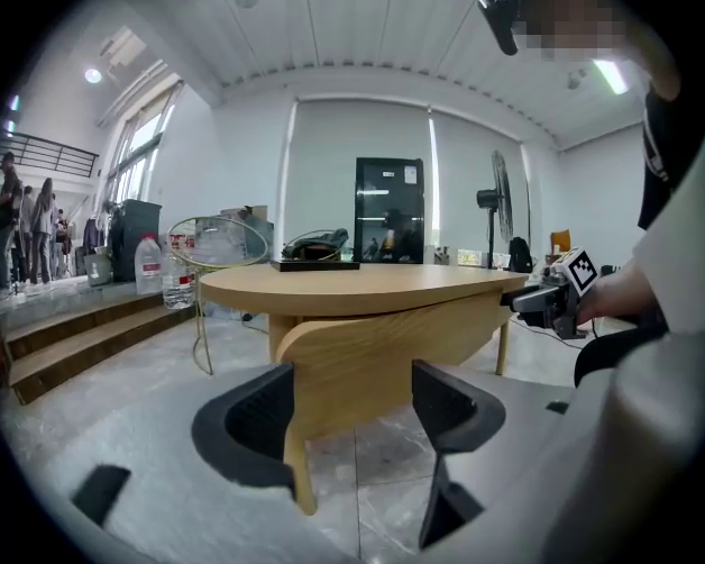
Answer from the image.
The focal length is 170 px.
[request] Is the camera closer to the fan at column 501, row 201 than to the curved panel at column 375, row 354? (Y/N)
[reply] N.
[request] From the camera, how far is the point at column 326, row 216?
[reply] Around 5.8 ft.
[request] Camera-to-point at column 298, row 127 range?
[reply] Around 5.3 ft.
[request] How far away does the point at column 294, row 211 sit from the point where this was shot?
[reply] Around 5.7 ft.
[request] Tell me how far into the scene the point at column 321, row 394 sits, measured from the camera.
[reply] Around 0.4 ft.
